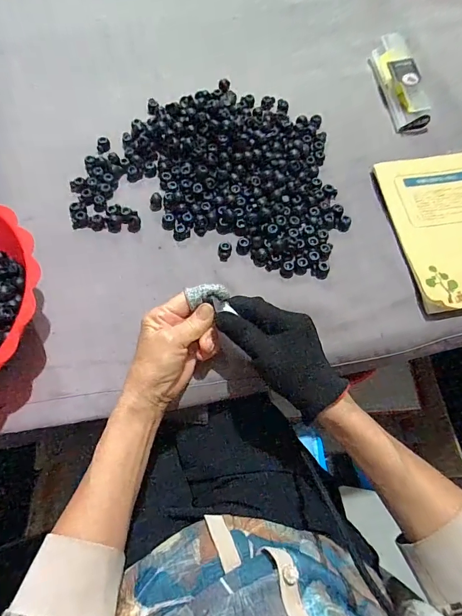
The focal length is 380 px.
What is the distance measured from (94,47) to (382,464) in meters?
0.715

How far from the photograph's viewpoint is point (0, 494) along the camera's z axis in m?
0.621

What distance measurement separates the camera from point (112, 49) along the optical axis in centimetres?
62.1

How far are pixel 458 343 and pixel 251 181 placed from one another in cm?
30.4

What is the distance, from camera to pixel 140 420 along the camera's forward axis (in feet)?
1.041

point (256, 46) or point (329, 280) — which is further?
point (256, 46)

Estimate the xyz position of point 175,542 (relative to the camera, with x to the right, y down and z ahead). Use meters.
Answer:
(-0.050, 0.209, 0.317)

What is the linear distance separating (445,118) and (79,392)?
23.12 inches

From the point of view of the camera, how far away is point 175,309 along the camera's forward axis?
35.1cm

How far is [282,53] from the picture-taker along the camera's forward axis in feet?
2.093

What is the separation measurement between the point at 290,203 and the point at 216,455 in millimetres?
302

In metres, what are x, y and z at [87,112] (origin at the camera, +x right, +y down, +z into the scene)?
(-0.223, -0.298, 0.594)

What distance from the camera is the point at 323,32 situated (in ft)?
2.088

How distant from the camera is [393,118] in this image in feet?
1.845

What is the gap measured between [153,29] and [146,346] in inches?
22.77

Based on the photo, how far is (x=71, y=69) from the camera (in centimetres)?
61.0

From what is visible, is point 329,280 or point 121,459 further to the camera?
point 329,280

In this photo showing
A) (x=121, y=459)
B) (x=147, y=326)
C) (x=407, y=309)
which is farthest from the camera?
(x=407, y=309)

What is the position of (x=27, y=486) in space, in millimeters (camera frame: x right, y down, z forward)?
(-360, 317, 629)

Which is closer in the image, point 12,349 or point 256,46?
point 12,349

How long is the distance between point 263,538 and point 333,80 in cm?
63.5

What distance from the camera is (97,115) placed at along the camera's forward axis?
592 millimetres

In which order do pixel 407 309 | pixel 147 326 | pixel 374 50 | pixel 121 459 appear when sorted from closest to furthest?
pixel 121 459, pixel 147 326, pixel 407 309, pixel 374 50
